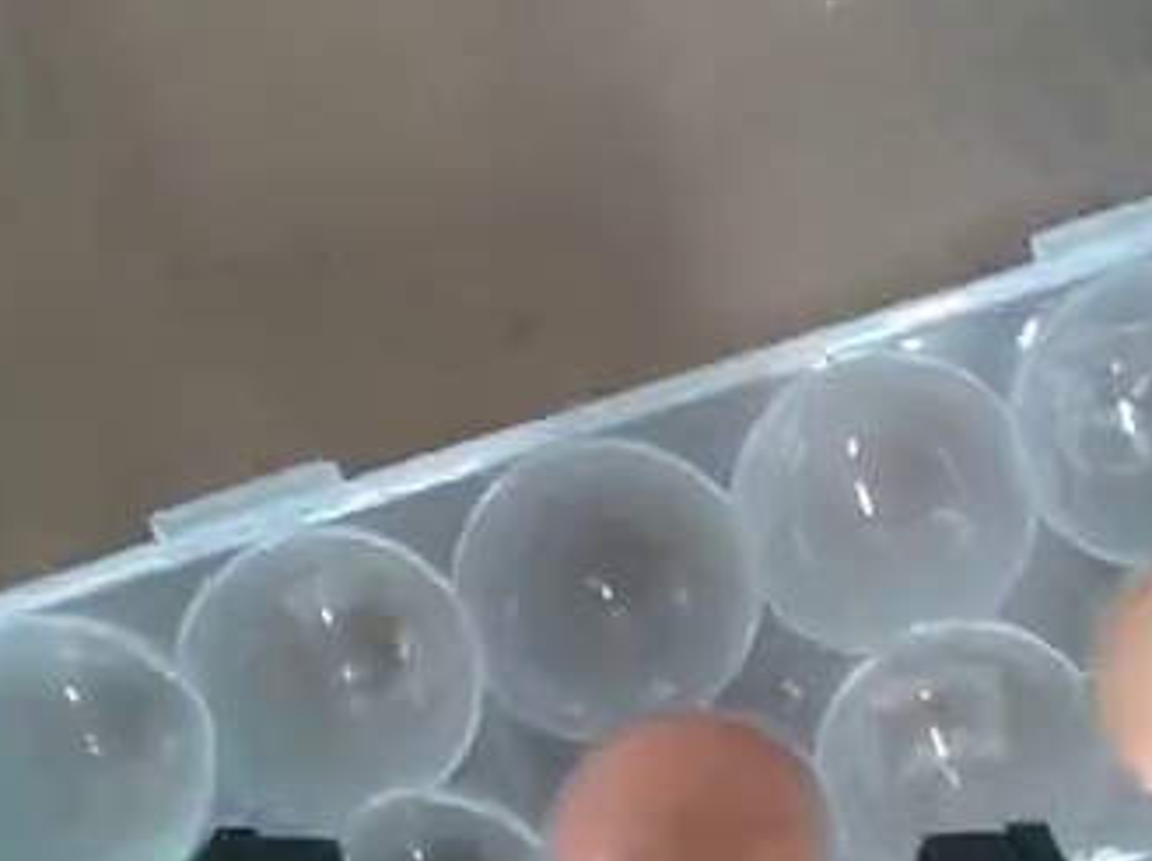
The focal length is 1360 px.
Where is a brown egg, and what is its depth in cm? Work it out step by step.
Pixel: (688, 824)
Opposite edges: (554, 854), (821, 854)
Size in pixels = 821 − 554 = 267 px
Real size ≈ 4.3 cm
Distance from the camera = focal length × real size ÷ size in pixels = 1360 × 4.3 ÷ 267 = 21.9 cm
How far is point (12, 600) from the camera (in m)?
0.21
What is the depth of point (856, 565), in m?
0.23
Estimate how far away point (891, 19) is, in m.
0.24
